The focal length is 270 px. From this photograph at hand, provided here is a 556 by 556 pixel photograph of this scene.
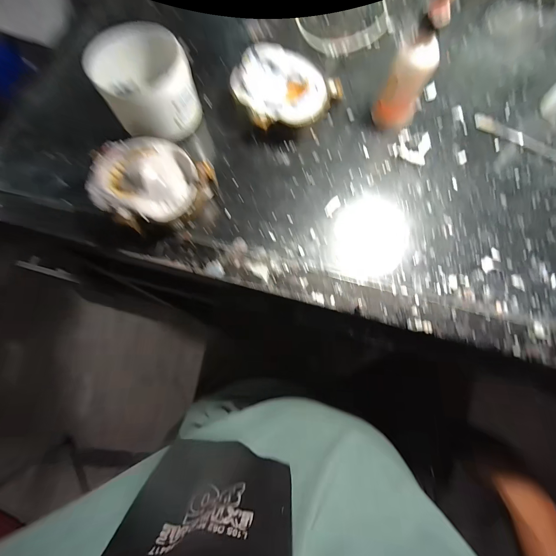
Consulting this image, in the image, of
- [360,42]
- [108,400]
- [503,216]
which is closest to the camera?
[503,216]

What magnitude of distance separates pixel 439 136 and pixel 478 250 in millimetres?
138

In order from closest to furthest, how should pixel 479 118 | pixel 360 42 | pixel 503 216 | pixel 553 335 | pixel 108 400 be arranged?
1. pixel 553 335
2. pixel 503 216
3. pixel 479 118
4. pixel 360 42
5. pixel 108 400

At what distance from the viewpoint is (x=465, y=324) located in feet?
0.778

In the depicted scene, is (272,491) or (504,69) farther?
(504,69)

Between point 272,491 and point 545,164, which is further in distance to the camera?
point 545,164

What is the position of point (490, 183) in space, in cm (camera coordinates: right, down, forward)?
(22.1, -9.9, 27.8)

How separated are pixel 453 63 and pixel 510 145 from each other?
0.444 feet

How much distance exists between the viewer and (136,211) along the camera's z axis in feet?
0.801

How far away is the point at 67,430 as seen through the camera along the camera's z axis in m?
0.967

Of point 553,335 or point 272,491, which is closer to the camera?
point 272,491

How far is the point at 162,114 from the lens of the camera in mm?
274

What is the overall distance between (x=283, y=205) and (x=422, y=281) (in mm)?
153

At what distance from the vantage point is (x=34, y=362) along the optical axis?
1.211 metres

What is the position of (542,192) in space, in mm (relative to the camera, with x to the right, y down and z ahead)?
(269, -87, 273)

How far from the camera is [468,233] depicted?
262 mm

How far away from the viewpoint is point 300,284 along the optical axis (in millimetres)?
253

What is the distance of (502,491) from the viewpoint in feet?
1.080

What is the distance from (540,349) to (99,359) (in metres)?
1.162

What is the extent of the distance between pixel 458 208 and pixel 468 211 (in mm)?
10

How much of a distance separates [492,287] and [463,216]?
7.6 cm

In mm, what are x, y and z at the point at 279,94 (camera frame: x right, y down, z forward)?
(1, -206, 301)

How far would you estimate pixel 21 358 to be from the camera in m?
1.180
